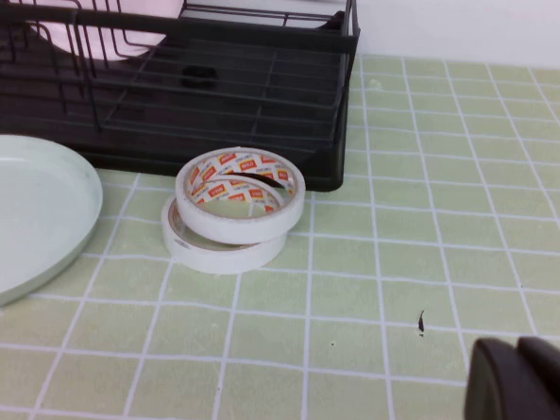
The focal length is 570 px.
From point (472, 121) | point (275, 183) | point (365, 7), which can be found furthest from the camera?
point (365, 7)

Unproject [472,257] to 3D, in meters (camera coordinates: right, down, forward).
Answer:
(0.142, 0.035, 0.421)

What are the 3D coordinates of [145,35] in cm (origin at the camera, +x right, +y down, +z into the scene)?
(-13.4, -17.5, 58.5)

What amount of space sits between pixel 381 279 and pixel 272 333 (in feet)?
0.295

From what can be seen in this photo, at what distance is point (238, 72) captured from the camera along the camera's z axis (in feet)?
1.955

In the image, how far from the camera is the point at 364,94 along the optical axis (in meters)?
0.589

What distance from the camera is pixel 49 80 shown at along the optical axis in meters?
0.507

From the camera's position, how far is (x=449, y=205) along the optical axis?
46.4cm

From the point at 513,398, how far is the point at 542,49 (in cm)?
69.6

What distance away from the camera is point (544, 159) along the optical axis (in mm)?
523

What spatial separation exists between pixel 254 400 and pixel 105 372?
0.088m

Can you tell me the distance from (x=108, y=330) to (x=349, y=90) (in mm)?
363

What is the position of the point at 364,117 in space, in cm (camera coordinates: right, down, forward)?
(8.1, -8.9, 55.6)

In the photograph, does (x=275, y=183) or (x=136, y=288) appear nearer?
(x=136, y=288)

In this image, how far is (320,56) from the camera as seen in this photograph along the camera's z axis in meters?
0.629

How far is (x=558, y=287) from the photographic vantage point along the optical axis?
0.404 metres

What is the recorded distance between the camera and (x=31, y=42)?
23.12 inches

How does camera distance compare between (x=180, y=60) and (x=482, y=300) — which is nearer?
(x=482, y=300)

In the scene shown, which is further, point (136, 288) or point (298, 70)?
point (298, 70)

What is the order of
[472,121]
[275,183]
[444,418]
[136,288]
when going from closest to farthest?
[444,418] → [136,288] → [275,183] → [472,121]

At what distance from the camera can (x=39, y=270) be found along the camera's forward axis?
14.56 inches

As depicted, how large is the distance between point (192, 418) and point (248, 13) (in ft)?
1.719

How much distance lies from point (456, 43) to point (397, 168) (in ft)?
0.911
